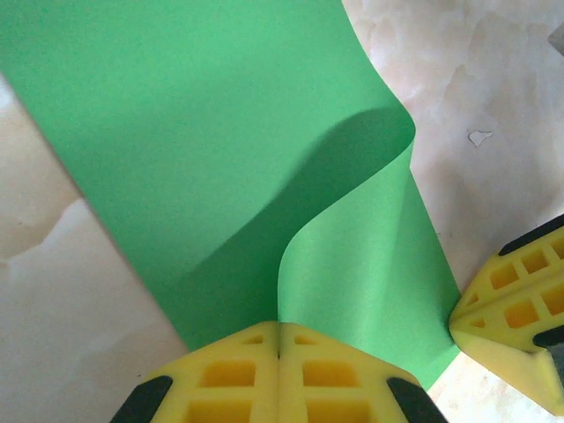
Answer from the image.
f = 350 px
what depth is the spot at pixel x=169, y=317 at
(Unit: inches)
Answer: 3.5 in
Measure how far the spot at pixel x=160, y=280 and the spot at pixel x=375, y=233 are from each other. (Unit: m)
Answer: 0.066 m
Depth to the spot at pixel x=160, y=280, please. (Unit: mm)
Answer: 89 mm
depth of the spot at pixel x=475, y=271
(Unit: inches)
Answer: 5.8 in
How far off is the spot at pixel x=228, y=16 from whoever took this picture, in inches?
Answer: 3.8 in
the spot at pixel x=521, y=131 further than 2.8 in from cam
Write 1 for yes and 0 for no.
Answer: 1
